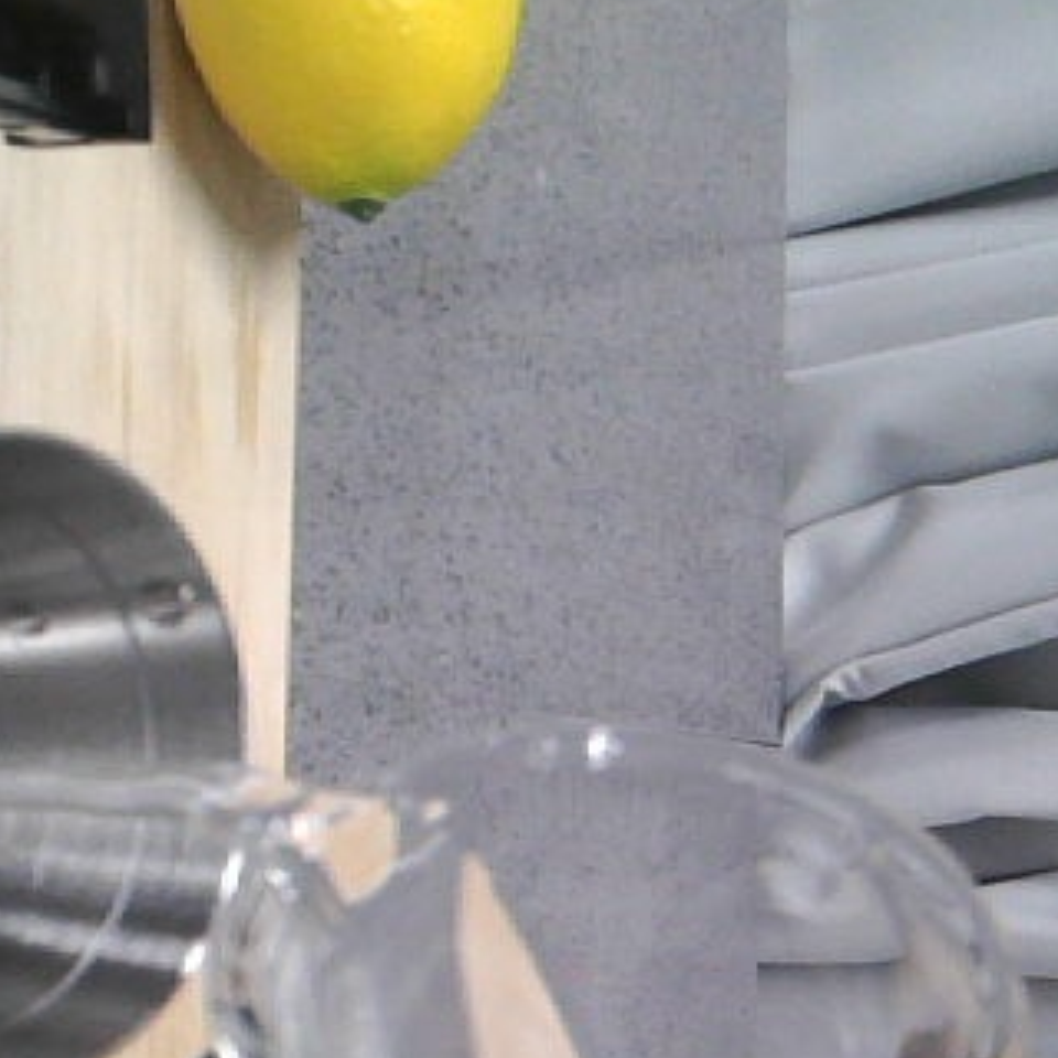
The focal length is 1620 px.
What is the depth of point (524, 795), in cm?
11.6
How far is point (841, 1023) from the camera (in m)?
0.116
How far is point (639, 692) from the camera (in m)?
0.519
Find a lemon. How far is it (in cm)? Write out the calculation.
Position in the image: (352, 74)
Edges: (213, 92), (497, 92)
Size in the image = 497 - 213 = 284 px
True size: about 5.1 cm
Distance from the camera = focal length * true size / size in the image = 1620 * 5.1 / 284 = 29.1 cm
